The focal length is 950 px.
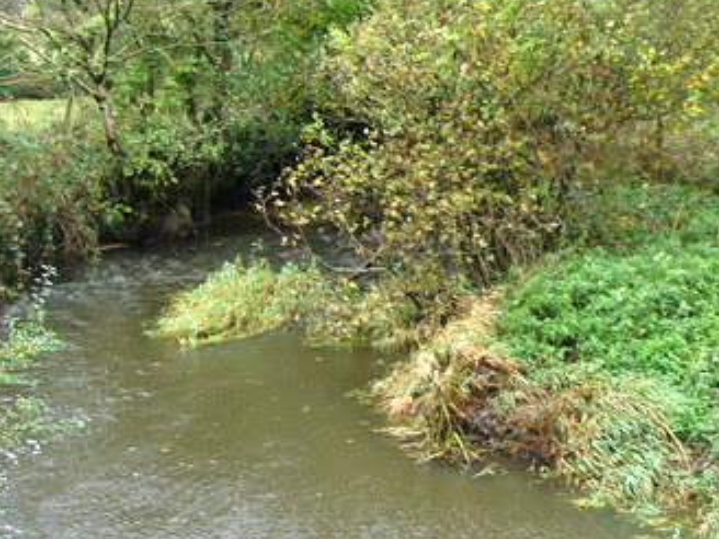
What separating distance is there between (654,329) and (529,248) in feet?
7.62

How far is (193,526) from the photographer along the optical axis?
756 cm

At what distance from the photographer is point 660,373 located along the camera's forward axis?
27.8 feet

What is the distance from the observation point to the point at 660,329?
8.98 meters

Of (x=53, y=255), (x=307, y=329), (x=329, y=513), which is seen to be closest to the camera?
(x=329, y=513)

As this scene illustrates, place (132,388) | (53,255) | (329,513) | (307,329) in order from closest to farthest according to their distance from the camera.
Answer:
1. (329,513)
2. (132,388)
3. (307,329)
4. (53,255)

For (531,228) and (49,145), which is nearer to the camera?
(531,228)

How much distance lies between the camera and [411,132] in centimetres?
1085

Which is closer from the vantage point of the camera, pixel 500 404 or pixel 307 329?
pixel 500 404

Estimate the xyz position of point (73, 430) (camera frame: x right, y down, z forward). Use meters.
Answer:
(-2.79, 1.58, 9.35)

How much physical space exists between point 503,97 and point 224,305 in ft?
15.6

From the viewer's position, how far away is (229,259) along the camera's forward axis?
1693cm

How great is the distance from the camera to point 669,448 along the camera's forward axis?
7861 mm

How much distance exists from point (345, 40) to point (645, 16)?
12.8ft

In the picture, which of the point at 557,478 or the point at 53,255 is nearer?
the point at 557,478

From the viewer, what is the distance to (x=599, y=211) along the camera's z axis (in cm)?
1113

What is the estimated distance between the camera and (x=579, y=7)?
1019 centimetres

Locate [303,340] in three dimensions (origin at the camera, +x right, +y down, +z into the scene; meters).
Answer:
(-0.73, 0.94, 12.48)

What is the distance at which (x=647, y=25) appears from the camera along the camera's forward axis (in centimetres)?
1064

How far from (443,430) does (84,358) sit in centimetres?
493

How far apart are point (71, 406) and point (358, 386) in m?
3.09

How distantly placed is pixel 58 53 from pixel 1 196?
11.1ft

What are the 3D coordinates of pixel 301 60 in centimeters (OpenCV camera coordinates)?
(-111, -403, 1839)
